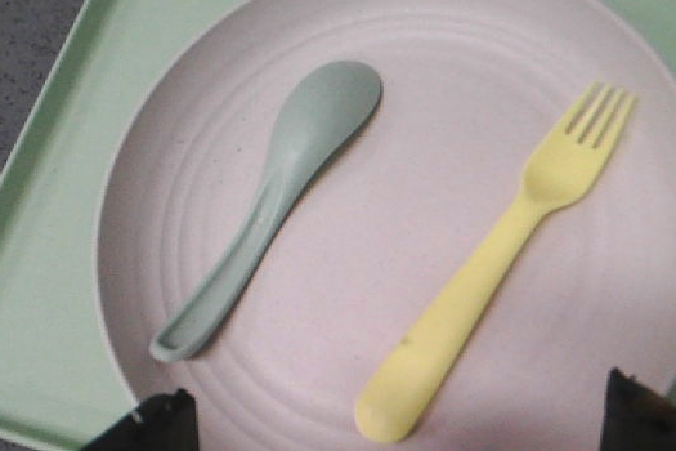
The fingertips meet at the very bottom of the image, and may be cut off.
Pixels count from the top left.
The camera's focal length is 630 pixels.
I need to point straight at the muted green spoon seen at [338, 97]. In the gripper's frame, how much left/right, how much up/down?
left by 2.3 centimetres and up by 4.3 centimetres
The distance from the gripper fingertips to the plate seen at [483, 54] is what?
19.8 centimetres
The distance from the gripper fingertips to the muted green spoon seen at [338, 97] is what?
17.8 centimetres
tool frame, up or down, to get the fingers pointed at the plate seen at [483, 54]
up
